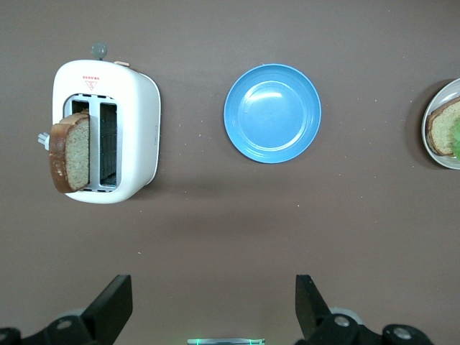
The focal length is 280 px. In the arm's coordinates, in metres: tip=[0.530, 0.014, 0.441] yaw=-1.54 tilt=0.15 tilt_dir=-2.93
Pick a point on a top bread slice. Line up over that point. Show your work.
Top bread slice: at (69, 136)
Where the gripper would land: (221, 156)
Gap right in the image ≈ -0.198 m
Gap up in the image ≈ 0.068 m
Image right, in the arm's axes = (cos(yaw), sin(yaw)) = (cos(-1.54), sin(-1.54)) = (0.031, -1.000)
Image up, in the arm's axes = (-sin(yaw), cos(yaw)) = (1.000, 0.031)
Move = gap right × image right + gap up × image up = -0.198 × (0.031, -1.000) + 0.068 × (1.000, 0.031) = (0.062, 0.200) m
Goal = tip + move = (0.530, 0.014) + (0.062, 0.200) = (0.592, 0.214) m
Length of the move = √(0.062² + 0.200²) = 0.209 m
Already lined up (within 0.02 m)? 0.209 ≥ 0.02, so no
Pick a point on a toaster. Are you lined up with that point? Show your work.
Toaster: at (120, 96)
Where the gripper would land: (221, 156)
Gap right in the image ≈ -0.147 m
Gap up in the image ≈ 0.121 m
Image right, in the arm's axes = (cos(yaw), sin(yaw)) = (cos(-1.54), sin(-1.54)) = (0.031, -1.000)
Image up, in the arm's axes = (-sin(yaw), cos(yaw)) = (1.000, 0.031)
Move = gap right × image right + gap up × image up = -0.147 × (0.031, -1.000) + 0.121 × (1.000, 0.031) = (0.116, 0.151) m
Goal = tip + move = (0.530, 0.014) + (0.116, 0.151) = (0.646, 0.165) m
Length of the move = √(0.116² + 0.151²) = 0.190 m
Lined up (within 0.02 m)? 0.190 ≥ 0.02, so no
